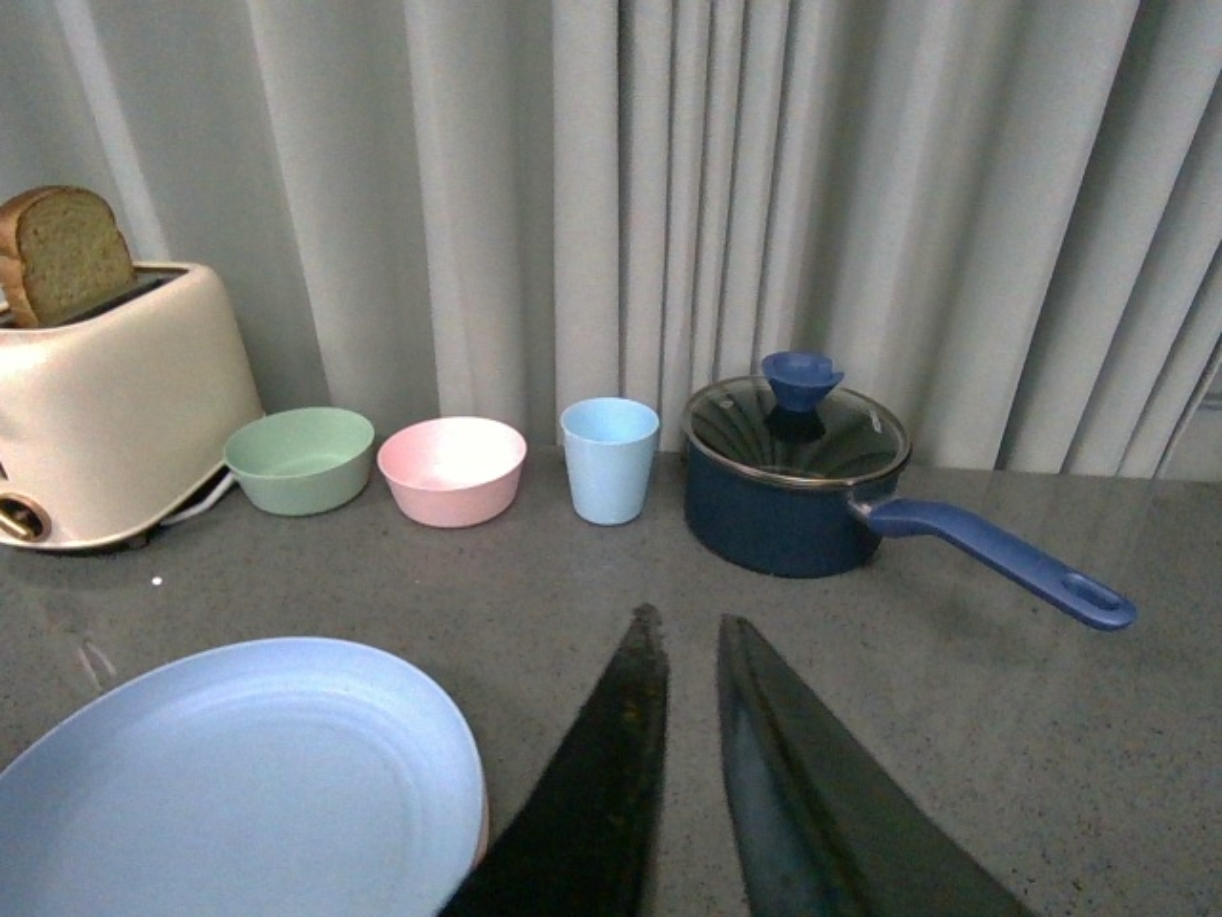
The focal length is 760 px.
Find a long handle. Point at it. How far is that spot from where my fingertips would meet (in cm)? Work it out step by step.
Where the fingertips would meet: at (671, 638), depth ≈ 10.0 cm
Long handle: at (1003, 560), depth ≈ 42.1 cm
Ahead = object depth − fingertip depth = 42.1 − 10.0 = 32.1 cm
Right of the fingertips ≈ 21.0 cm
Down from the fingertips ≈ 2.9 cm
Straight-line distance = √(ahead² + right² + down²) = √(32.1² + 21.0² + 2.9²) = 38.5 cm
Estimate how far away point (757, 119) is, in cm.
54.4
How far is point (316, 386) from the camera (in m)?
0.755
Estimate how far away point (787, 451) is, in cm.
54.0
